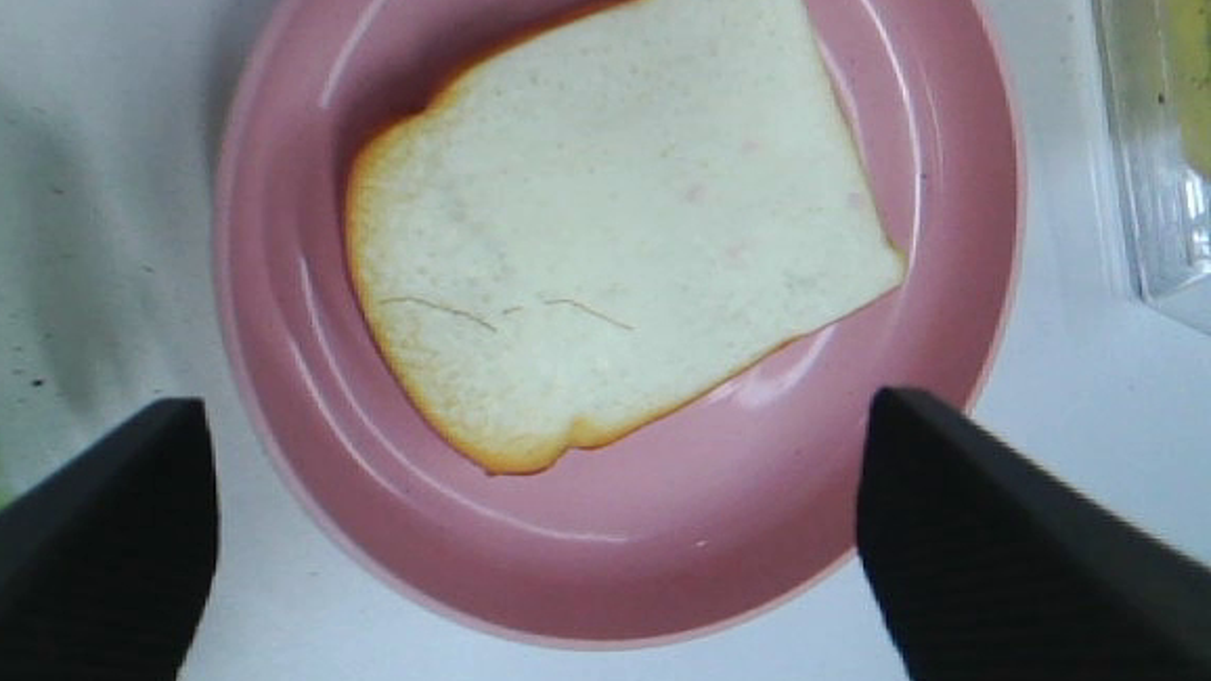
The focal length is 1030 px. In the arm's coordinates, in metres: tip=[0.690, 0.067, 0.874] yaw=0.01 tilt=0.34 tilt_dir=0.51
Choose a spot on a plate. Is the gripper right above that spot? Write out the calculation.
Plate: at (658, 535)
Going straight down, the gripper lands at: (363, 225)
Offset right in the image ≈ 0.083 m
Offset up in the image ≈ -0.096 m
Image right, in the arm's axes = (cos(yaw), sin(yaw)) = (cos(0.01), sin(0.01)) = (1.000, 0.010)
Image up, in the arm's axes = (-sin(yaw), cos(yaw)) = (-0.010, 1.000)
Move = offset right · image right + offset up · image up = 0.083 · (1.000, 0.010) + (-0.096) · (-0.010, 1.000) = (0.084, -0.095) m
New position = tip + move = (0.690, 0.067) + (0.084, -0.095) = (0.774, -0.028) m
Distance to move = √(0.084² + (-0.095)²) = 0.127 m
Lined up (within 0.02 m)? 0.127 ≥ 0.02, so no
